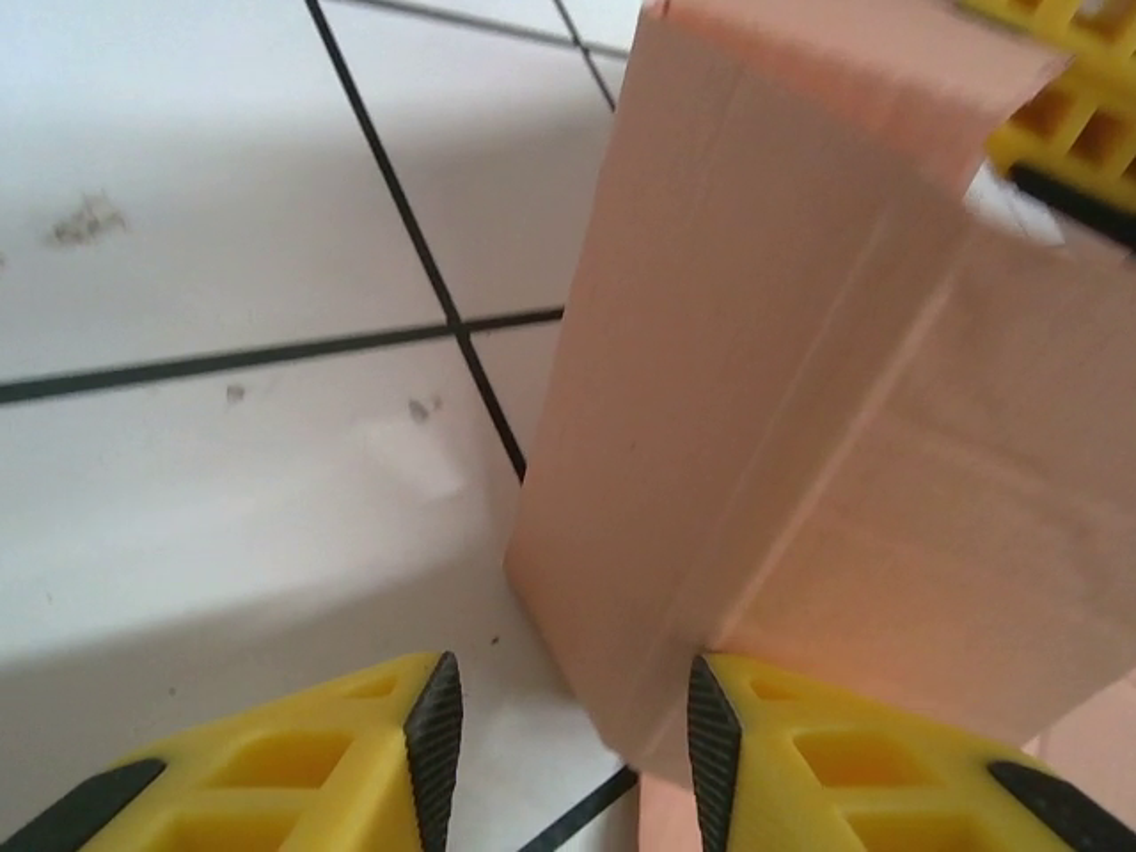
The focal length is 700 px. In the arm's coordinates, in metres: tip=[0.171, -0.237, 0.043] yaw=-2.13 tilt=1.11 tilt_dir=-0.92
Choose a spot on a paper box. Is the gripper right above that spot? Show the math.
Paper box: at (835, 451)
Spot straight below the gripper: (445, 720)
Gap right in the image: about -0.002 m
Gap up in the image: about 0.014 m
Image right, in the arm's axes = (cos(yaw), sin(yaw)) = (cos(-2.13), sin(-2.13)) = (-0.531, -0.848)
Image up, in the arm's axes = (-sin(yaw), cos(yaw)) = (0.848, -0.531)
Move = gap right * image right + gap up * image up = -0.002 * (-0.531, -0.848) + 0.014 * (0.848, -0.531) = (0.013, -0.006) m
New position = tip + move = (0.171, -0.237) + (0.013, -0.006) = (0.184, -0.243) m
Distance to move = sqrt(0.013^2 + (-0.006)^2) = 0.014 m
Lined up (within 0.02 m)? 0.014 < 0.02, so yes
